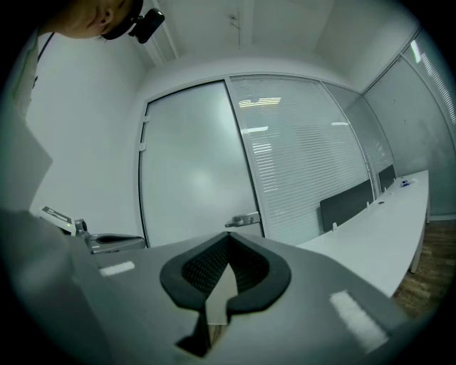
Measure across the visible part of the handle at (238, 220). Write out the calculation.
Real span ≈ 21.0 cm
Edges: (226, 223), (259, 217)
Span in pixels = √((259 − 226)² + (223 − 217)²) = 34 px
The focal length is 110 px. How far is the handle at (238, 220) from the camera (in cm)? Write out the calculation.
Distance from the camera = focal length × real span / span in pixels = 110 × 21.0 / 34 = 67.9 cm
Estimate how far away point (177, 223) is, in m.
0.661
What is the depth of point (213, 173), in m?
0.710
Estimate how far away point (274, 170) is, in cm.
69.0
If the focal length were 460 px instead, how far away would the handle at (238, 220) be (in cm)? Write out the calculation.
Distance from the camera = focal length × real span / span in pixels = 460 × 21.0 / 34 = 284.1 cm
